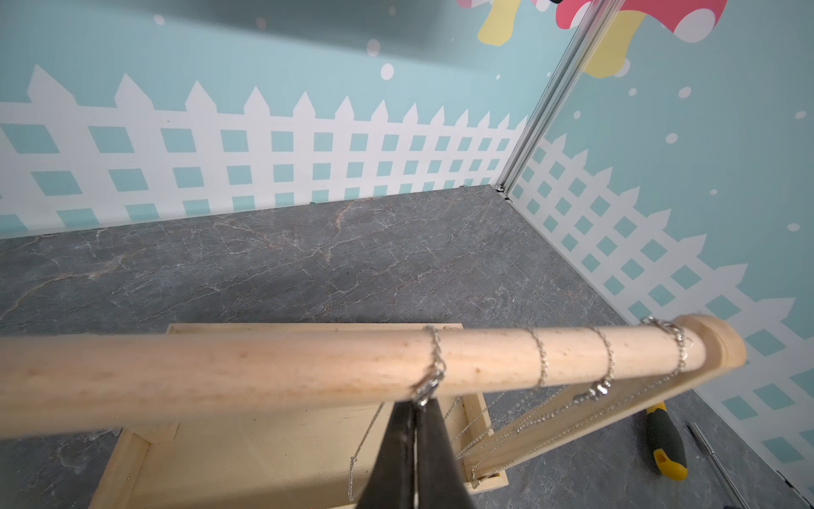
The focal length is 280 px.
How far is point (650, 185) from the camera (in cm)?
51.4
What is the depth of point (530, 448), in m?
0.204
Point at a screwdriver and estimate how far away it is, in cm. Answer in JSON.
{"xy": [665, 444], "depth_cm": 33.8}
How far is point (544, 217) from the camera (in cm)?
69.9
